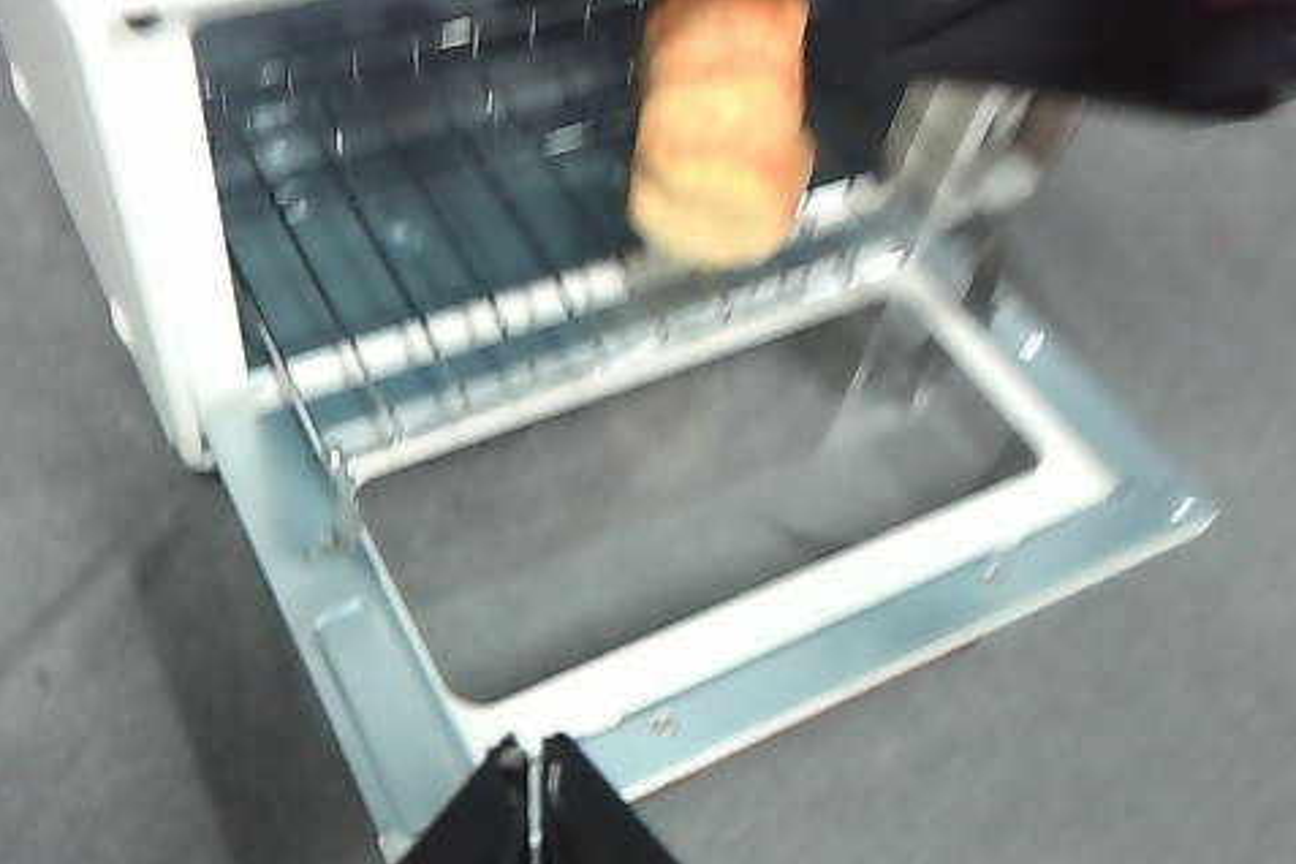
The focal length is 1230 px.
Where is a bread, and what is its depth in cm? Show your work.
Position in the image: (726, 120)
Edge pixels: (639, 112), (807, 129)
Size in pixels = sqrt((807 - 639)^2 + (129 - 112)^2) = 169 px
True size: about 5.4 cm
Distance from the camera = focal length * true size / size in pixels = 1230 * 5.4 / 169 = 39.3 cm
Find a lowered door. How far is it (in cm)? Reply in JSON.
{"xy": [734, 680], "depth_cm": 35.8}
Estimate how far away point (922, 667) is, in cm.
41.2
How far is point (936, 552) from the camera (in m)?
0.393
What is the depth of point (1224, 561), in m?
0.447
